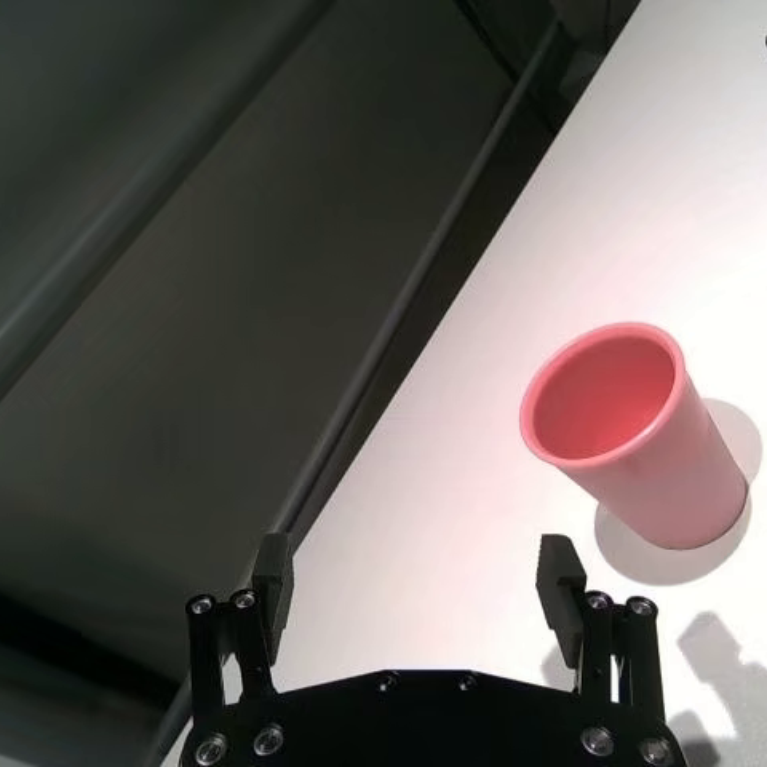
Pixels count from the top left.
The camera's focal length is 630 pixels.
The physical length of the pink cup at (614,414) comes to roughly 9.7 centimetres.
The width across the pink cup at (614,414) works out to 5.6 centimetres.
